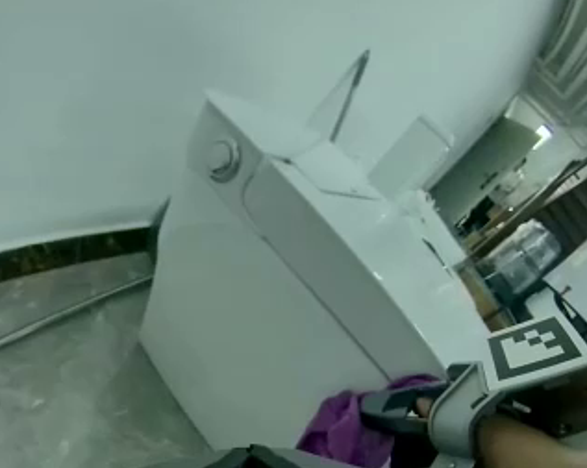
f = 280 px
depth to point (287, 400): 12in
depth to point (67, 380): 15in
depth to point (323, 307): 11in
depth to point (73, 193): 19in
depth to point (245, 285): 13in
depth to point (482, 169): 166in
